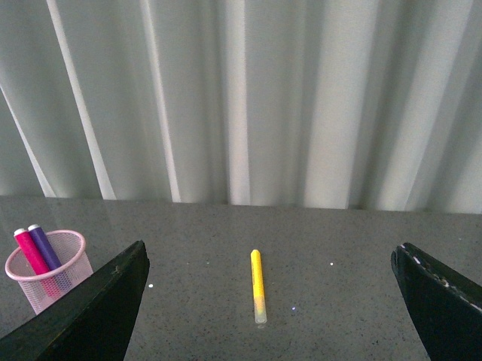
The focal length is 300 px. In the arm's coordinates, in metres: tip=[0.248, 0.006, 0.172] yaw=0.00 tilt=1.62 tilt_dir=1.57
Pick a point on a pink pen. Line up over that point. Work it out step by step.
Pink pen: pixel (32, 252)
Where the gripper would land: below the image
Error right in the image ≈ -0.282 m
Error up in the image ≈ 0.221 m
Image right, in the arm's axes = (cos(yaw), sin(yaw)) = (cos(0.00), sin(0.00)) = (1.000, 0.000)
Image up, in the arm's axes = (-sin(yaw), cos(yaw)) = (0.000, 1.000)
Move = error right * image right + error up * image up = -0.282 * (1.000, 0.000) + 0.221 * (0.000, 1.000) = (-0.282, 0.221) m
Target = tip + move = (0.248, 0.006) + (-0.282, 0.221) = (-0.034, 0.227) m
Distance to move = sqrt((-0.282)^2 + 0.221^2) = 0.358 m
Lined up to begin with (within 0.02 m)? 0.358 >= 0.02, so no
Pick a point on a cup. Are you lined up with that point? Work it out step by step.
Cup: pixel (41, 282)
Where the gripper would land: below the image
Error right in the image ≈ -0.250 m
Error up in the image ≈ 0.180 m
Image right, in the arm's axes = (cos(yaw), sin(yaw)) = (cos(0.00), sin(0.00)) = (1.000, 0.000)
Image up, in the arm's axes = (-sin(yaw), cos(yaw)) = (0.000, 1.000)
Move = error right * image right + error up * image up = -0.250 * (1.000, 0.000) + 0.180 * (0.000, 1.000) = (-0.250, 0.180) m
Target = tip + move = (0.248, 0.006) + (-0.250, 0.180) = (-0.002, 0.186) m
Distance to move = sqrt((-0.250)^2 + 0.180^2) = 0.308 m
Lined up (within 0.02 m)? 0.308 >= 0.02, so no
